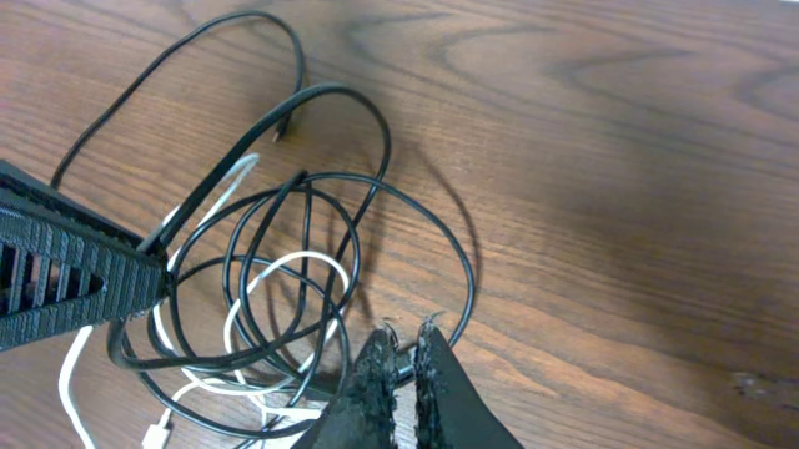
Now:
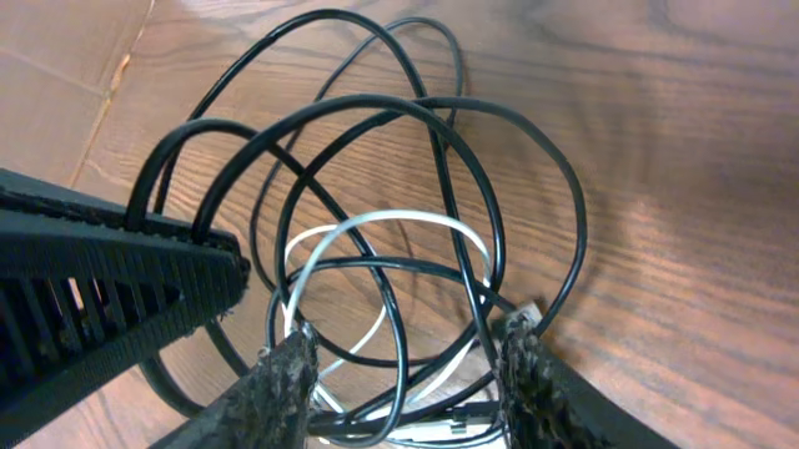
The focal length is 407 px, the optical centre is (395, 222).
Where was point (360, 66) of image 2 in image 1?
[195, 48]
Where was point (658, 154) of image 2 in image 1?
[435, 152]
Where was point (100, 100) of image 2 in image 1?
out of view
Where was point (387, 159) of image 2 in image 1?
[220, 138]
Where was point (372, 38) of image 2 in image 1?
[211, 23]
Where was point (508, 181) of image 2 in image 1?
[329, 165]
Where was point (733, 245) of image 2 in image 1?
[474, 215]
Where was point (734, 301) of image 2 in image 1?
[473, 252]
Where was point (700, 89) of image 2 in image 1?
[462, 110]
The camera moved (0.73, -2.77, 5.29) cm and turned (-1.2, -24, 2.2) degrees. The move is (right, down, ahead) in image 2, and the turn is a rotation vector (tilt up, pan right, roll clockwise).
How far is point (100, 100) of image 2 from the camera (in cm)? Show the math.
Match in image 1: out of view, so can't triangulate
Depth by eye ≈ 70.6 cm
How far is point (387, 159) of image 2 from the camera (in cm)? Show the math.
Match in image 1: (220, 138)
Lens distortion: small
With the camera's turn undone = (220, 138) rotated by (1.2, 24, -2.2) degrees = (397, 139)
Disparity in y = 139 − 159 = -20 px
Pixels from centre = 139 − 222 = -83 px
Depth = (focal length × move down − pixels from centre × move ahead) / disparity = (407 × (-2.77) − (-83) × 5.29) / (-20) = (-1127.39 − (-439.07)) / (-20) = -688.32 / (-20) = 34.4 cm
